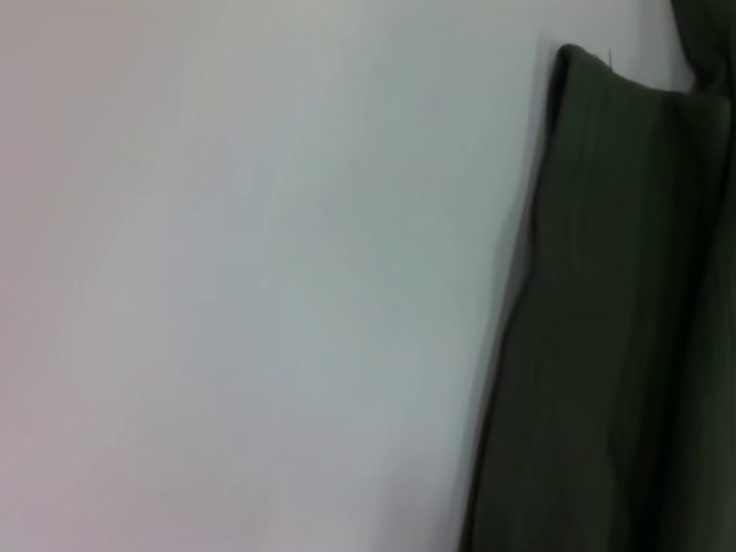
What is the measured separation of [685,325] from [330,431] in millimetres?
138

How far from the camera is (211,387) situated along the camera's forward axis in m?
0.17

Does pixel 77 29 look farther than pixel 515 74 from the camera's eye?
No

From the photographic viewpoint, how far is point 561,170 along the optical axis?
23.6cm

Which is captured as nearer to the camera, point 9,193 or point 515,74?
point 9,193

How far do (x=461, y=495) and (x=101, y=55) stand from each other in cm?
14.2

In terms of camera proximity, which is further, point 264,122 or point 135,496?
point 264,122

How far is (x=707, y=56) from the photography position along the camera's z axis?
279mm

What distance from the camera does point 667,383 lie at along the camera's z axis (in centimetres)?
24.5

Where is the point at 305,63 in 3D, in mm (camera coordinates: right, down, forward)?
(-16, -56, 196)

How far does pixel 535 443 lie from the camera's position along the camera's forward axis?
0.21 metres

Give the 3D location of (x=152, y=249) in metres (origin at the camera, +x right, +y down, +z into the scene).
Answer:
(-0.048, -0.006, 0.167)

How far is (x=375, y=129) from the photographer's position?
0.20 metres

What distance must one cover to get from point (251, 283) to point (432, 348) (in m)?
0.06

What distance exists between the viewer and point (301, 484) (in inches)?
6.95

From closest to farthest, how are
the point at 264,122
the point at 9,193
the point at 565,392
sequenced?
the point at 9,193
the point at 264,122
the point at 565,392

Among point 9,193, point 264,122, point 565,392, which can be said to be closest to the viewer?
point 9,193

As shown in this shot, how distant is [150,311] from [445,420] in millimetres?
84

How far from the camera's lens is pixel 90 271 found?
159mm

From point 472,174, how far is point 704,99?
0.10 metres

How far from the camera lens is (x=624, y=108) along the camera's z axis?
0.26 meters

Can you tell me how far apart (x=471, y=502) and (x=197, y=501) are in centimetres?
7.7

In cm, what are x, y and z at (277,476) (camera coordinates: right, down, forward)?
(-2.1, 4.7, 17.4)
